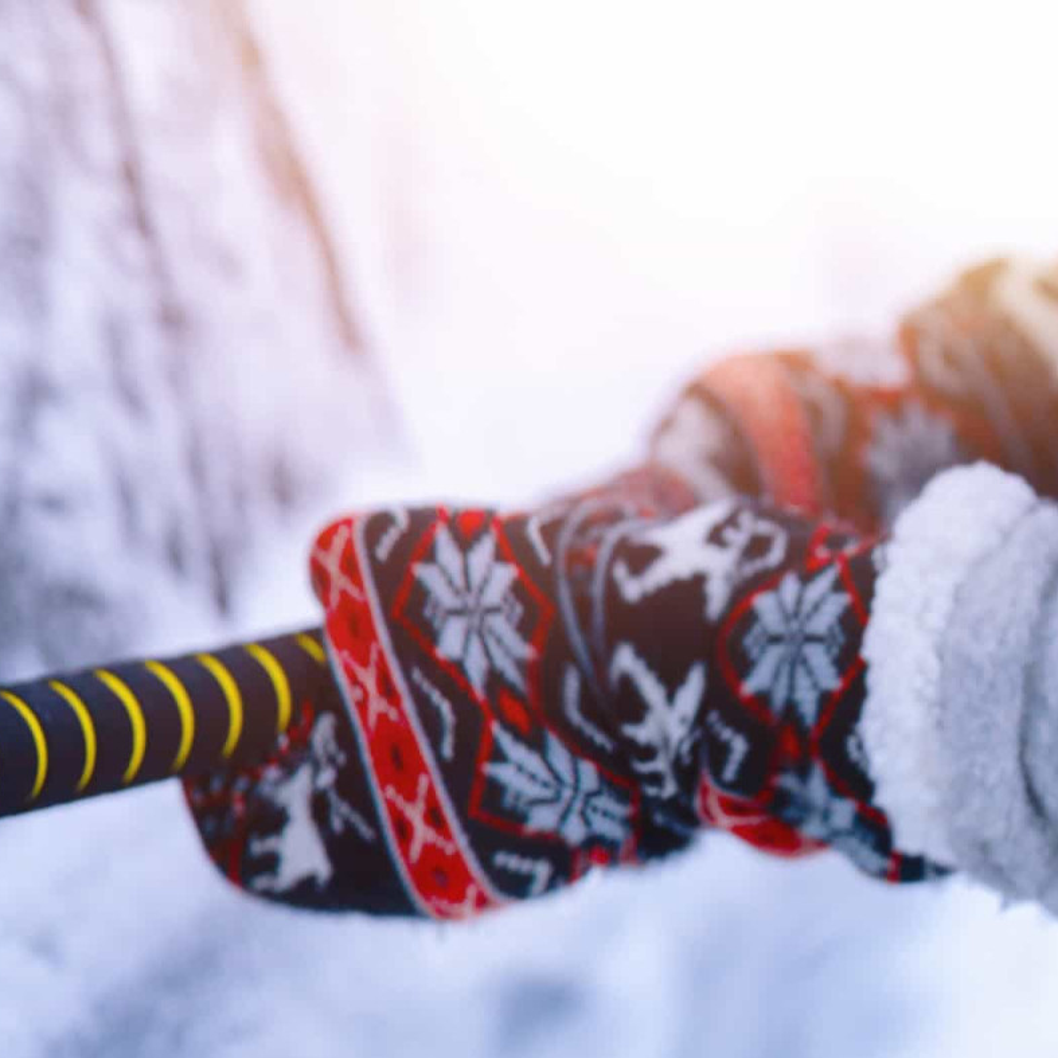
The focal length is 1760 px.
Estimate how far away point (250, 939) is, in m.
0.652
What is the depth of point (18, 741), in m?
0.446
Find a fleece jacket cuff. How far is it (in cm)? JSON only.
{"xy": [922, 645], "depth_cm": 45.6}
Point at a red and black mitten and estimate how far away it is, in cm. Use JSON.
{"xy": [559, 706], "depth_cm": 51.6}
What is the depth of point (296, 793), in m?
0.536
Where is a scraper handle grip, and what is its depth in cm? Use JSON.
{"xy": [46, 740], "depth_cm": 45.2}
